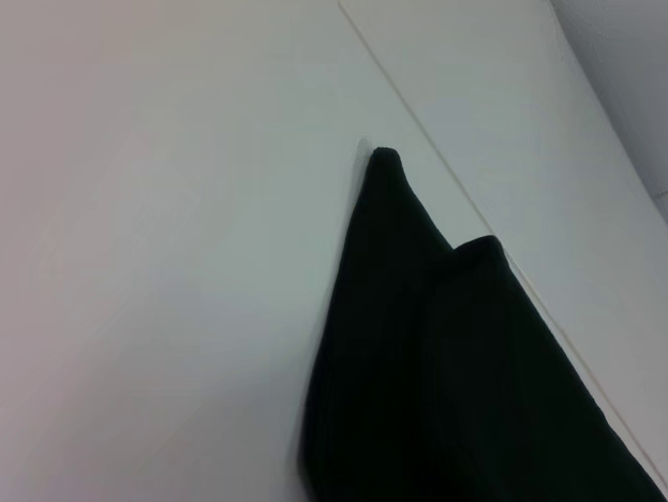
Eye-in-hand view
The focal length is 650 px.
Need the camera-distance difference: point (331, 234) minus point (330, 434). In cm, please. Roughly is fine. 4
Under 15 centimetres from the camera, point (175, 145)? No.
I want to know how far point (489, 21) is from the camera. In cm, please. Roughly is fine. 57
